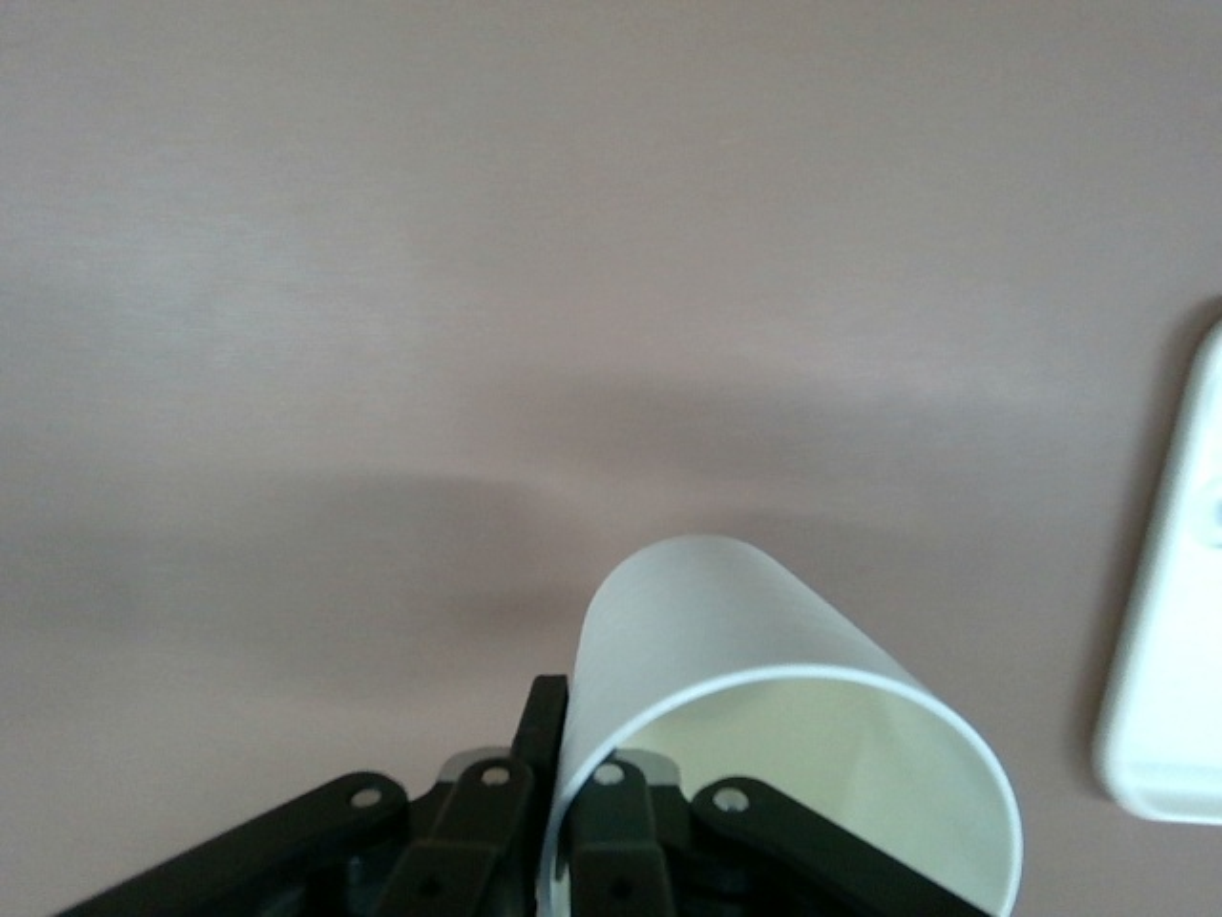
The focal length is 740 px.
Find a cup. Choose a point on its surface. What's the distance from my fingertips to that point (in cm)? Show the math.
Where the fingertips would meet: at (570, 746), depth ≈ 16.4 cm
Cup: at (783, 734), depth ≈ 19.3 cm
Forward = object depth - fingertip depth = 19.3 - 16.4 = 2.9 cm
Right of the fingertips ≈ 5.4 cm
Down from the fingertips ≈ 0.8 cm
Straight-line distance = √(forward² + right² + down²) = √(2.9² + 5.4² + 0.8²) = 6.2 cm
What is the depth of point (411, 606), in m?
0.263
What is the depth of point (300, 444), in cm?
24.9
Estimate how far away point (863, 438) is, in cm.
28.0
